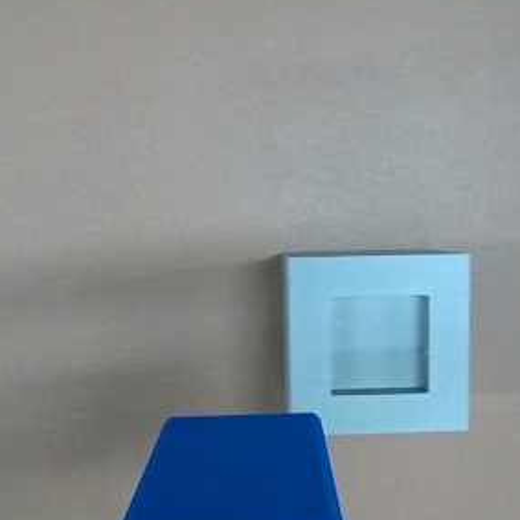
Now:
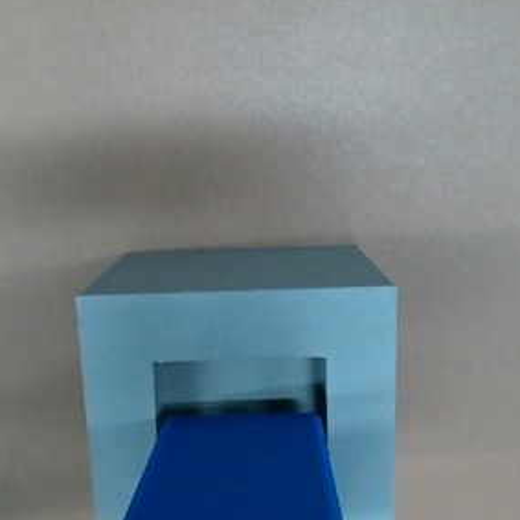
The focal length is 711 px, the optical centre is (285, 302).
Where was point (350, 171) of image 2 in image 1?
[425, 201]
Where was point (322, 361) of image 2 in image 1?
[424, 298]
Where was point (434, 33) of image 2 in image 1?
[478, 117]
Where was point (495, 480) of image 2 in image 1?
out of view
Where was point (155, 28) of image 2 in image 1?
[307, 113]
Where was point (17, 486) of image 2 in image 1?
[200, 411]
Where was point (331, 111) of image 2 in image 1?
[414, 163]
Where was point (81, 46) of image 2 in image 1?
[261, 123]
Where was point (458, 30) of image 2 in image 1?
[492, 115]
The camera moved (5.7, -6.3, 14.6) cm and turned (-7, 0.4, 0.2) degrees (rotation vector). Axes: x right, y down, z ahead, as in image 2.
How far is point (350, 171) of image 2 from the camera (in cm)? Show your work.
Match in image 1: (425, 201)
Lens distortion: small
With the camera's turn undone = (425, 201) rotated by (7, -0.4, -0.2) degrees = (423, 110)
Disparity in x = 423 - 350 = 73 px
Pixels from centre = 423 - 285 = 138 px
Depth = (focal length · move right - pixels from centre · move ahead) / disparity = (711 · 5.7 - 138 · 14.6) / 73 = (4052.7 - 2014.8) / 73 = 2037.9 / 73 = 27.9 cm
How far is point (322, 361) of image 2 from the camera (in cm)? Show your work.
Match in image 1: (424, 298)
Lens distortion: small
With the camera's turn undone = (424, 298) rotated by (7, -0.4, -0.2) degrees = (420, 210)
Disparity in y = 210 - 361 = -151 px
Pixels from centre = 210 - 302 = -92 px
Depth = (focal length · move down - pixels from centre · move ahead) / disparity = (711 · (-6.3) - (-92) · 14.6) / (-151) = (-4479.3 - (-1343.2)) / (-151) = -3136.1 / (-151) = 20.8 cm
